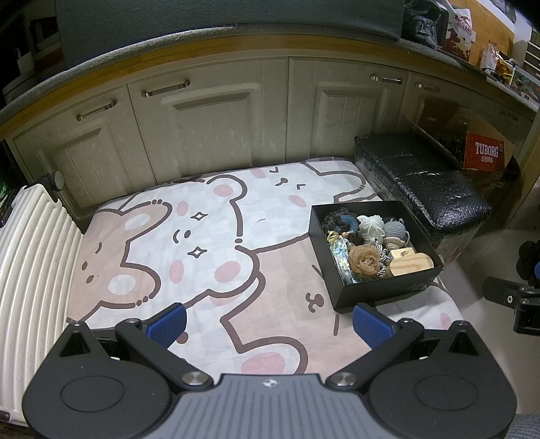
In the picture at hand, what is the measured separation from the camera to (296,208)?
454 mm

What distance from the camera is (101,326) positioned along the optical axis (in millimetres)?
265

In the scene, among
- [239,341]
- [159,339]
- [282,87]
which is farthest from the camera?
[282,87]

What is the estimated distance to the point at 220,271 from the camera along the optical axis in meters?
0.36

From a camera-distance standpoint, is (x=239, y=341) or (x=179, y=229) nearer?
(x=239, y=341)

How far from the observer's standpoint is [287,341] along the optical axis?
289 millimetres

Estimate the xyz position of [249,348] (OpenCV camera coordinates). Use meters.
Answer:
(-0.031, 0.177, 0.279)

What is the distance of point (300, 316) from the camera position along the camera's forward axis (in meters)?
0.31

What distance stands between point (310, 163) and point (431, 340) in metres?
0.56

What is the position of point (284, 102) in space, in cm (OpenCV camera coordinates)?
(3.1, -29.8, 43.2)

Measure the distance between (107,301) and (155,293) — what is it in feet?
0.36

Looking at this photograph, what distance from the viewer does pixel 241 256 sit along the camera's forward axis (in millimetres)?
377

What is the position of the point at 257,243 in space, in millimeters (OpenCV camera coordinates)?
(-25, 26, 394)

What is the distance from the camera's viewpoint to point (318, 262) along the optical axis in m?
0.37

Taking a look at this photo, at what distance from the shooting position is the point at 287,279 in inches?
13.89

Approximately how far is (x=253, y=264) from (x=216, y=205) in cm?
16.4

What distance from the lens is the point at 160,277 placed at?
0.34 metres

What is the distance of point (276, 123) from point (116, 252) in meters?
0.47

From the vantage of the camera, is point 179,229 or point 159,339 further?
point 179,229

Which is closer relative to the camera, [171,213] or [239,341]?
[239,341]

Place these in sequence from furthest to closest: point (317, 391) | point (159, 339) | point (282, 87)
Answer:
point (282, 87), point (159, 339), point (317, 391)

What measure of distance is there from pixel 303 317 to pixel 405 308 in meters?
0.19

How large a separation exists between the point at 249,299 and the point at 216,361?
117 mm
